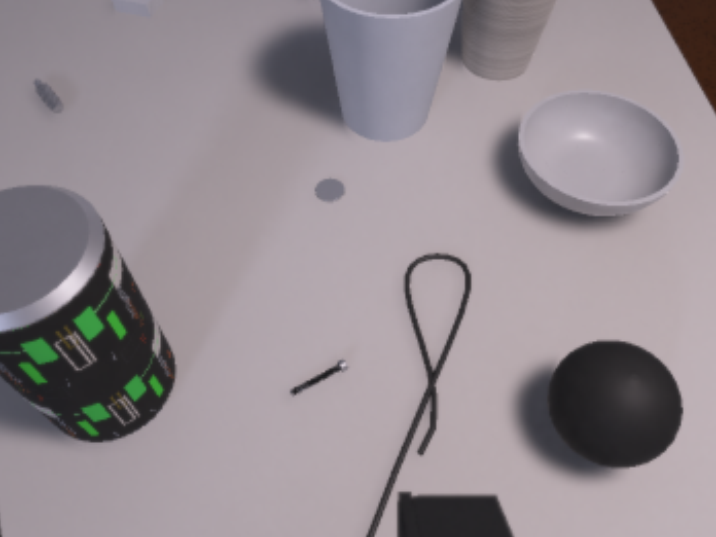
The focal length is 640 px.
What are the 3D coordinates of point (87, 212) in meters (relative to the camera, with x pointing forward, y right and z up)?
(0.238, -0.102, 0.021)

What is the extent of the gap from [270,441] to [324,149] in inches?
7.81

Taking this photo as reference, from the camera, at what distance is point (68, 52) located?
47.9 centimetres

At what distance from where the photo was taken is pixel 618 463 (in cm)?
27.8

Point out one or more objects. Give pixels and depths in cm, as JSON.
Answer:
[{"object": "ball", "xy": [614, 404], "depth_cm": 26.8}, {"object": "bolt", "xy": [319, 377], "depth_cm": 32.7}, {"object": "coin", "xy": [330, 190], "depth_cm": 40.0}, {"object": "bowl", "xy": [599, 153], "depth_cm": 41.4}, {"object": "cup", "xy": [389, 48], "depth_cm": 35.1}, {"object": "can", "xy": [50, 309], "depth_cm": 21.8}]

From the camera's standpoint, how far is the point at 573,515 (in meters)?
0.295

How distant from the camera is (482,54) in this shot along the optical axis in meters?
0.443

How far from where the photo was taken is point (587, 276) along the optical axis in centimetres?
36.6

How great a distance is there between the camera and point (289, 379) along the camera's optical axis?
33.1cm

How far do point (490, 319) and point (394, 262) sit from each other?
0.064m

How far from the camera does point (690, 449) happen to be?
0.311 metres

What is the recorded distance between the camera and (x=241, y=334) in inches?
13.61

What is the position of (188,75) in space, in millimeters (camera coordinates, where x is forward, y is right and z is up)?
(464, -126, 143)
